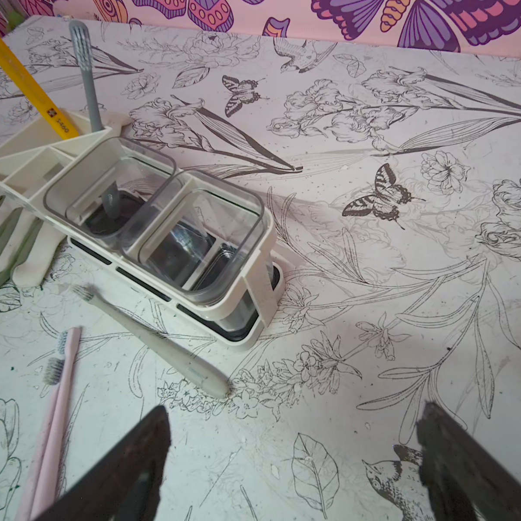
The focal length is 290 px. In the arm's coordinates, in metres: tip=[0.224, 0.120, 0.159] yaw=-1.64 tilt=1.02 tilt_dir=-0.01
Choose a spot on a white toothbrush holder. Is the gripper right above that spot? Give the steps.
White toothbrush holder: at (19, 149)
Going straight down, the gripper lands at: (312, 440)
Gap right in the picture ≈ -0.233 m
Gap up in the picture ≈ 0.186 m
Picture right, in the arm's axes = (cos(yaw), sin(yaw)) = (cos(-1.64), sin(-1.64)) = (-0.069, -0.998)
Picture up, in the arm's axes = (-sin(yaw), cos(yaw)) = (0.998, -0.069)
Move = gap right × picture right + gap up × picture up = -0.233 × (-0.069, -0.998) + 0.186 × (0.998, -0.069) = (0.202, 0.220) m
New position = tip + move = (0.224, 0.120) + (0.202, 0.220) = (0.426, 0.340) m
Distance to move = √(0.202² + 0.220²) = 0.299 m
Lined up (within 0.02 m)? 0.299 ≥ 0.02, so no
